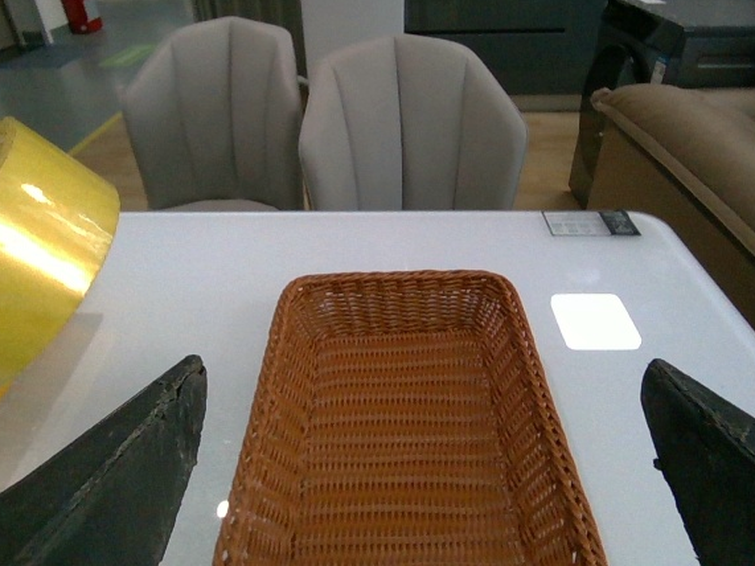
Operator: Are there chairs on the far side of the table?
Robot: Yes, there are two chairs behind the table.
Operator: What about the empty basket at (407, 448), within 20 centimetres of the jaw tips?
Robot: no
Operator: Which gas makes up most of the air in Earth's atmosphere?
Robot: Nitrogen makes up most of the air in Earth's atmosphere.
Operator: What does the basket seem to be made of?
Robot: The basket seems to be made of woven wicker or a similar woven material.
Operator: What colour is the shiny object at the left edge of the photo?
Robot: The shiny object at the left edge is yellow.
